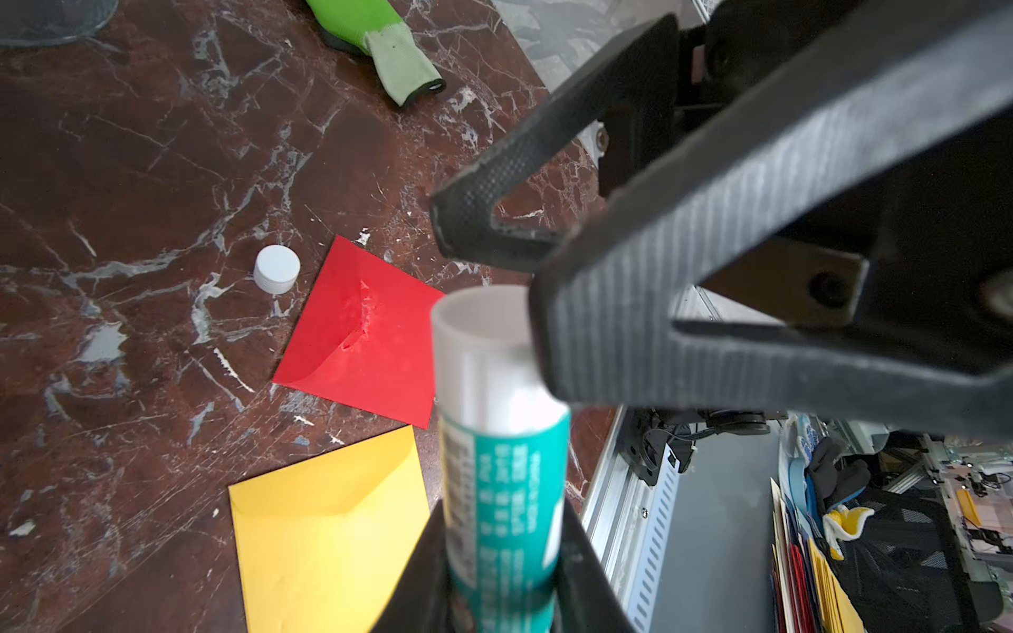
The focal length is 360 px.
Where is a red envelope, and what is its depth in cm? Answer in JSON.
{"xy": [362, 335], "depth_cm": 26.0}
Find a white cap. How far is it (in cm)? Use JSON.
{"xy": [276, 268], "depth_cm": 22.2}
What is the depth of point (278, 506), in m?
0.20
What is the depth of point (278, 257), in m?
0.22
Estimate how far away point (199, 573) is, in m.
0.18
